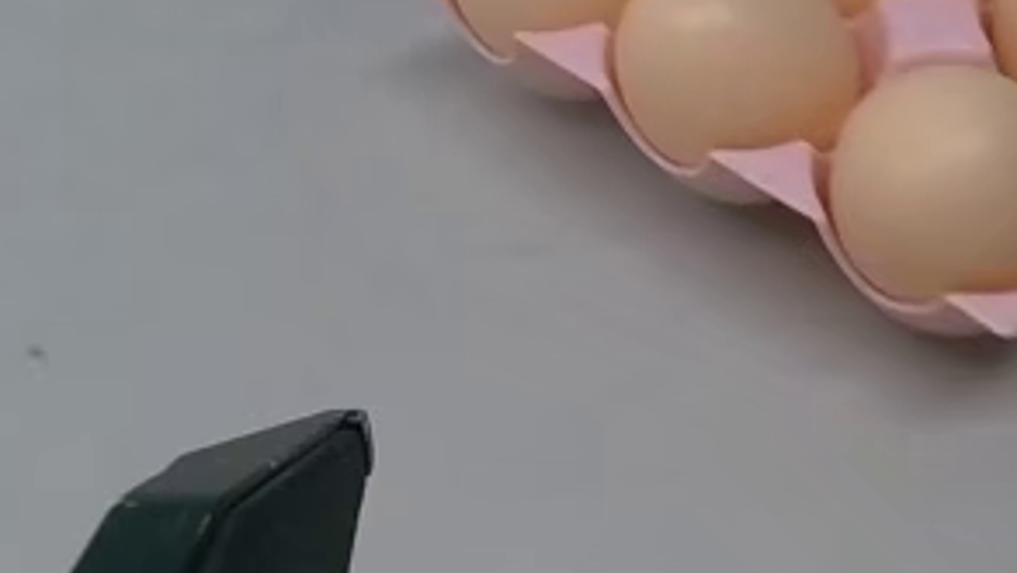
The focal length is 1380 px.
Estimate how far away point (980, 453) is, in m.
0.22
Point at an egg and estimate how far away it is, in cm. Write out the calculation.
Position in the image: (952, 178)
Edges: (937, 66), (968, 290)
Size in the image = √((968 − 937)² + (290 − 66)²) = 226 px
True size ≈ 3.6 cm
Depth = focal length × true size ÷ size in the image = 1380 × 3.6 ÷ 226 = 22.0 cm
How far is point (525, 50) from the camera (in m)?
0.23
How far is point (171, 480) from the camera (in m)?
0.08
